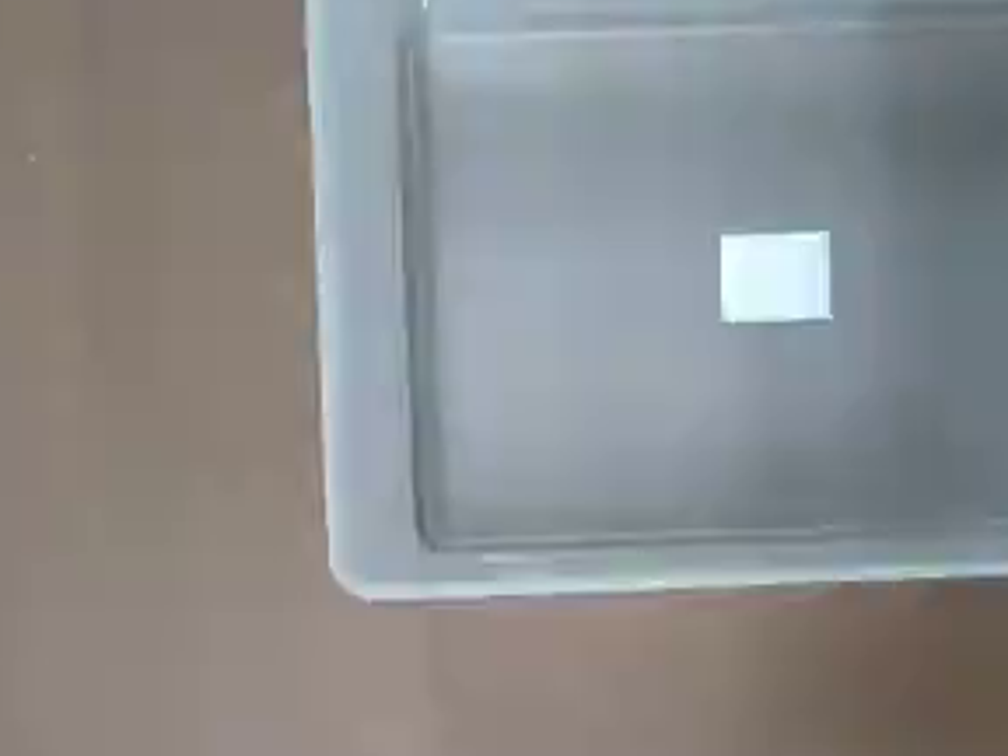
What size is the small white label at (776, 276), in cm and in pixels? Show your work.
Real span ≈ 4.4 cm
Opposite edges: (722, 276), (827, 276)
Span in pixels = 827 - 722 = 105 px
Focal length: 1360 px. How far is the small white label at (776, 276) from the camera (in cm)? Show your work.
Distance from the camera = focal length × real span / span in pixels = 1360 × 4.4 / 105 = 57.0 cm
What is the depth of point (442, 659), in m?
0.574
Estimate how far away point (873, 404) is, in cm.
57.1
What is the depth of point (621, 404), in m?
0.571
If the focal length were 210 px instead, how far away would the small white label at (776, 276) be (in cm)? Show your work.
Distance from the camera = focal length × real span / span in pixels = 210 × 4.4 / 105 = 8.8 cm
